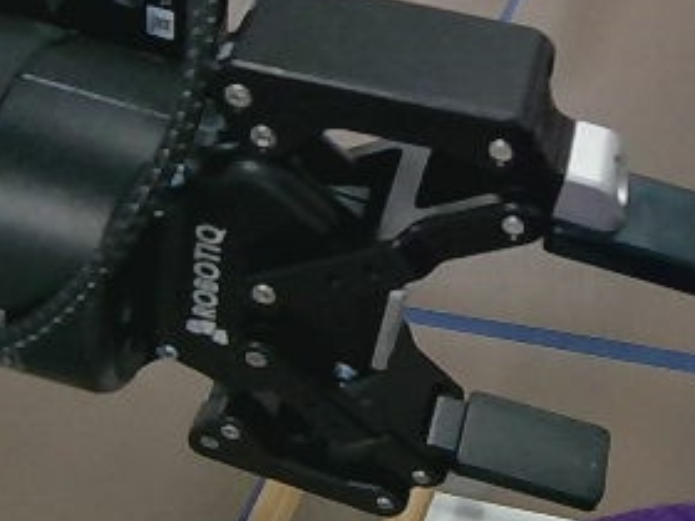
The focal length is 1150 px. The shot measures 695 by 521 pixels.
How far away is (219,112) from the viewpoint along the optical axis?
232 mm

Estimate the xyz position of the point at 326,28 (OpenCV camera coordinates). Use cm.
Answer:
(-0.4, -4.6, 22.7)

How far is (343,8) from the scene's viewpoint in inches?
9.04

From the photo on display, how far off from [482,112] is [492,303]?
439mm

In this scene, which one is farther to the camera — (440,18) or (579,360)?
(579,360)

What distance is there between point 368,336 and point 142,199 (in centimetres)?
6.0

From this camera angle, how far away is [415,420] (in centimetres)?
28.1

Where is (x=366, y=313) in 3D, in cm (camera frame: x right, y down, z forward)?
(0.4, 1.2, 25.5)

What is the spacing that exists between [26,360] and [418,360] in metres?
0.090

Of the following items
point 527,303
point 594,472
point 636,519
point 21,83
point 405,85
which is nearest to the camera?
point 636,519

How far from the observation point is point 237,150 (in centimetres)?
23.5

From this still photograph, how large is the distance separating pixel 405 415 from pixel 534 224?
66 millimetres

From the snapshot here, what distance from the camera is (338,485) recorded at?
298mm

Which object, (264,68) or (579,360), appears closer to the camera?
(264,68)

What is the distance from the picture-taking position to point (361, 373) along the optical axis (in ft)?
0.883

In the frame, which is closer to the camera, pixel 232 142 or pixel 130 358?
pixel 232 142

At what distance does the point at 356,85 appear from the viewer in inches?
8.64

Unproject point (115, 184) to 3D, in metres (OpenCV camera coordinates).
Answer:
(-0.045, -0.015, 0.233)

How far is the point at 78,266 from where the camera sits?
0.235 meters

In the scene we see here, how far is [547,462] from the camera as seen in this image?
0.282 metres

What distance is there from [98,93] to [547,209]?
95 millimetres

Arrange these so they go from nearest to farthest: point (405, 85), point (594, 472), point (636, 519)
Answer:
point (636, 519)
point (405, 85)
point (594, 472)

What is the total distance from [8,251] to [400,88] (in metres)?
0.084
